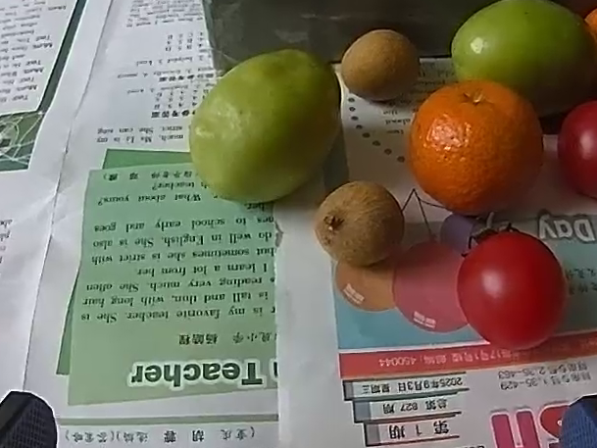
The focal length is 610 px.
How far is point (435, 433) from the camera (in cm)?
14.3
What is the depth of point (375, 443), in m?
0.142
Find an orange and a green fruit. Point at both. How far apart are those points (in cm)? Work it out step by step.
Orange: at (475, 140), depth ≈ 16.2 cm
Green fruit: at (264, 126), depth ≈ 16.4 cm
Difference in the image plane ≈ 5.8 cm
Depth difference = 16.4 - 16.2 = 0.2 cm
Straight-line distance = √(difference in the image plane² + depth difference²) = √(5.8² + 0.2²) = 5.8 cm
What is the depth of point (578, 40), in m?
0.183
